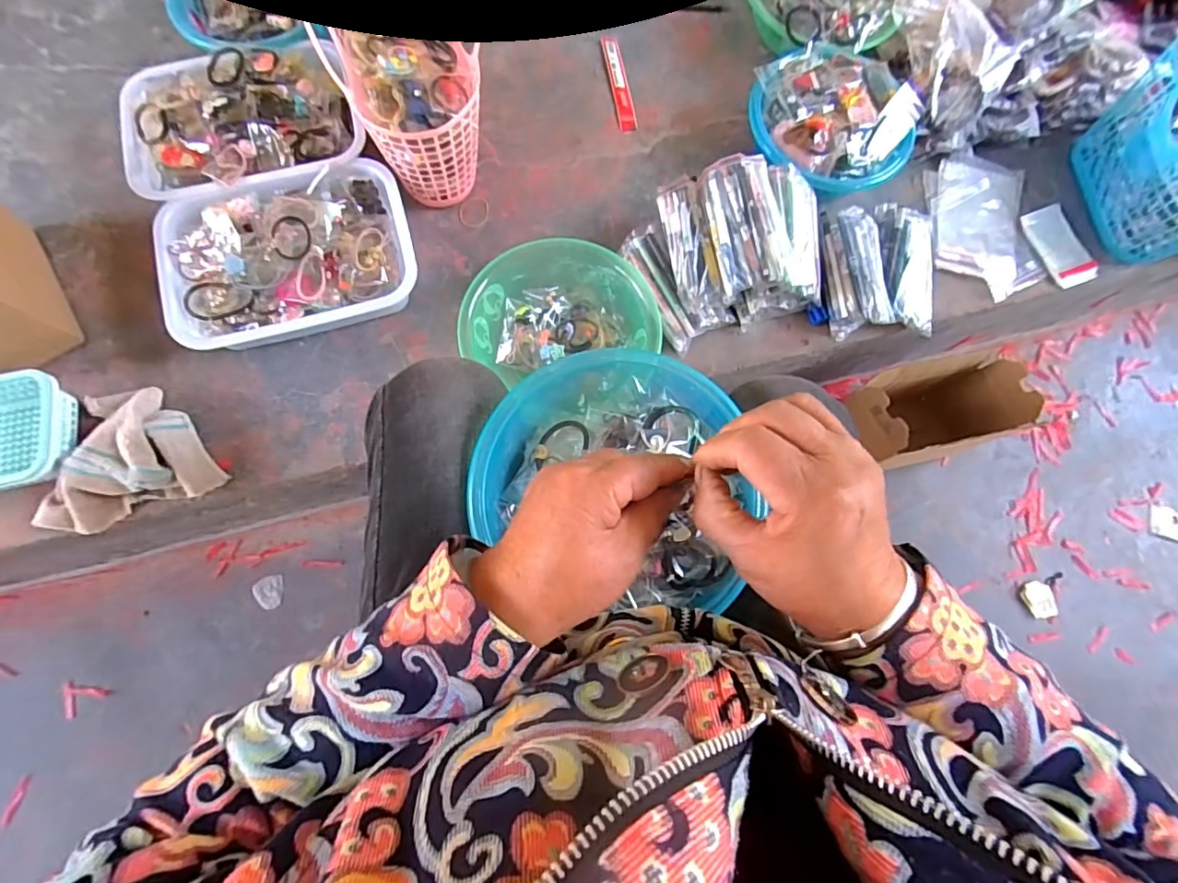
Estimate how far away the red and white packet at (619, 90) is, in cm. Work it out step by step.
Edges: (607, 36), (630, 132)
Actual span ≈ 15.1 cm
Span in pixels = sqrt((630 - 607)^2 + (132 - 36)^2) = 99 px
Focal length ≈ 540 px
Distance = focal length * actual span / span in pixels = 540 * 15.1 / 99 = 82.4 cm
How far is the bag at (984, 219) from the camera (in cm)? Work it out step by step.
Edges: (964, 152), (996, 303)
Actual span ≈ 22.9 cm
Span in pixels = sqrt((996 - 964)^2 + (303 - 152)^2) = 154 px
Distance = focal length * actual span / span in pixels = 540 * 22.9 / 154 = 80.3 cm
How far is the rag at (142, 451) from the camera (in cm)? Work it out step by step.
Edges: (31, 525), (214, 460)
Actual span ≈ 22.6 cm
Span in pixels = sqrt((214 - 31)^2 + (525 - 460)^2) = 194 px
Distance = focal length * actual span / span in pixels = 540 * 22.6 / 194 = 62.9 cm
